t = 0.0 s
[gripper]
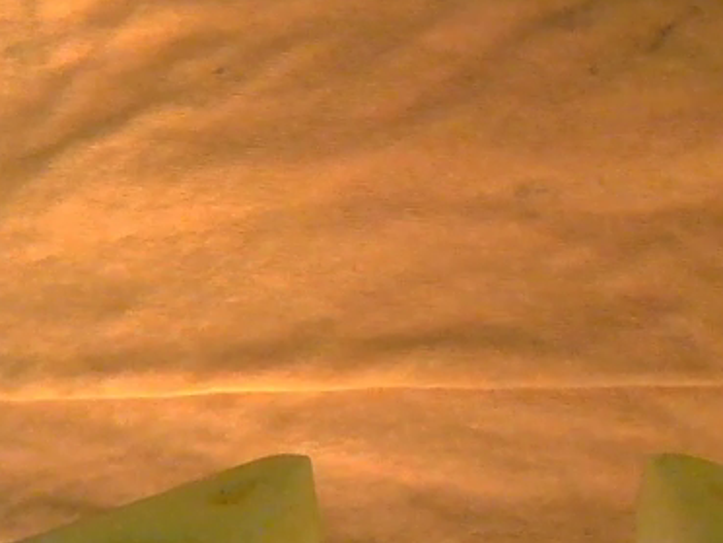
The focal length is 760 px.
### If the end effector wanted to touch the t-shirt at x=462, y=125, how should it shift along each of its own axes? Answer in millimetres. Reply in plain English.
To touch the t-shirt at x=462, y=125, the robot must shift its gripper 2 mm to the left, 17 mm up and 82 mm forward.

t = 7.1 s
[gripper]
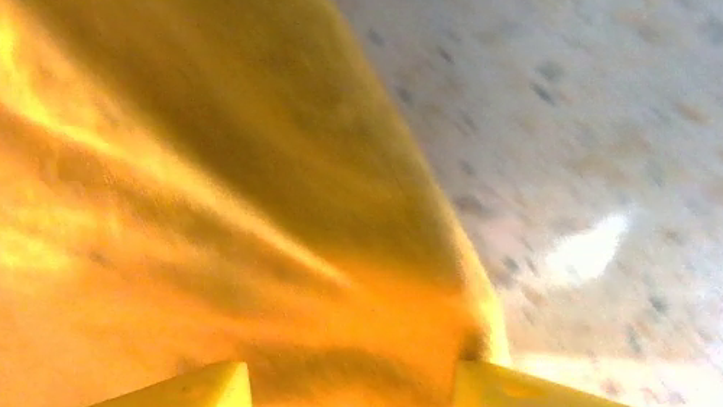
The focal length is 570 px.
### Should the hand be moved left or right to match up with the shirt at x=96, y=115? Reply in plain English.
The shirt at x=96, y=115 is positioned to the gripper's left.

